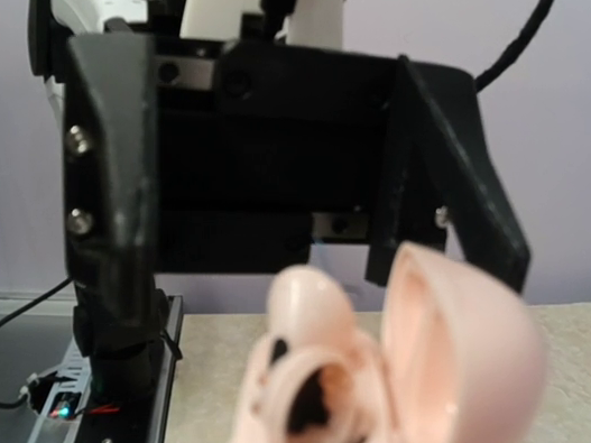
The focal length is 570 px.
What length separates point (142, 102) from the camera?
0.11 meters

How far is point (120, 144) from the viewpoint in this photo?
3.92 inches

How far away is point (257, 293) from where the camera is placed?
817 millimetres

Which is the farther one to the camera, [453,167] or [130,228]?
[453,167]

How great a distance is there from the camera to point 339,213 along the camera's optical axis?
176 millimetres

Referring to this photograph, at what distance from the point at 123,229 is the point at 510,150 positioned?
2.504 feet

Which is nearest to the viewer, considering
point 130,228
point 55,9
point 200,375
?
point 130,228

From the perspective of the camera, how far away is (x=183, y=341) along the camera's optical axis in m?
0.70

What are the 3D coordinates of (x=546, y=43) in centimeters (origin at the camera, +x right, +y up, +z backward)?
(33.9, 24.0, -71.3)

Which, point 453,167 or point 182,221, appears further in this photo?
point 182,221

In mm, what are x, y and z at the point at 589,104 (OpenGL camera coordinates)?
(420, 166, -752)

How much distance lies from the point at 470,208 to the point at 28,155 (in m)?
0.72

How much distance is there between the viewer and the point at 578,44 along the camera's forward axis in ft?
2.35

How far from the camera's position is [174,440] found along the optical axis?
21.24 inches

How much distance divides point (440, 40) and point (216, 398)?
51.1 centimetres

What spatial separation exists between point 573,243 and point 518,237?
83.0cm

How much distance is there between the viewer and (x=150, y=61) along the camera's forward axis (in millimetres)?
125

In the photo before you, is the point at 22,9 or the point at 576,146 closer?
the point at 22,9

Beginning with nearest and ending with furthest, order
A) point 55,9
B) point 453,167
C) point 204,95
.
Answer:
point 453,167 < point 204,95 < point 55,9

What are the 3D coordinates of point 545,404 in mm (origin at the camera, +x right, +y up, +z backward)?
(280, -207, -596)

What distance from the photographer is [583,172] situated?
790mm

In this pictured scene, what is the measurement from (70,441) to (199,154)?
472 millimetres

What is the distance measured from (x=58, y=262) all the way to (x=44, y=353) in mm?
157
